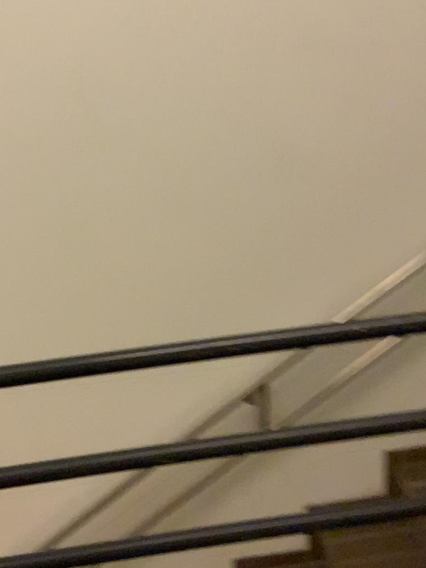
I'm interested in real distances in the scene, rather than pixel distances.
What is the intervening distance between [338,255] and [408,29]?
71 centimetres

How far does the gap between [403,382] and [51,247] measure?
1126 millimetres

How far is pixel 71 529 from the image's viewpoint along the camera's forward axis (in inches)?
116

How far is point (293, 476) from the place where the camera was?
3206 mm

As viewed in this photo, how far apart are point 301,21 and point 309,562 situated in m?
1.80

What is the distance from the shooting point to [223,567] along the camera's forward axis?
10.4 feet

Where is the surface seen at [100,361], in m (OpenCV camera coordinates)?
(-0.17, 0.11, 1.28)

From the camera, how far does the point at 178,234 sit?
2.60m

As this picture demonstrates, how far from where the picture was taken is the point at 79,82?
2338mm

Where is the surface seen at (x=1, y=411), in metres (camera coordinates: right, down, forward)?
(-0.68, 0.41, 2.77)

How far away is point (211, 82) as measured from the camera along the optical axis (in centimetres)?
241

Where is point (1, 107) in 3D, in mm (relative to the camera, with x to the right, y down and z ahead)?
(-579, -484, 2328)

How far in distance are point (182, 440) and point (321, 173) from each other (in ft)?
3.04

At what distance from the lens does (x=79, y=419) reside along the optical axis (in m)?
2.78

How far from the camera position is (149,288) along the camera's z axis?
2659 mm

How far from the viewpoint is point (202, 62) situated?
2.38 meters
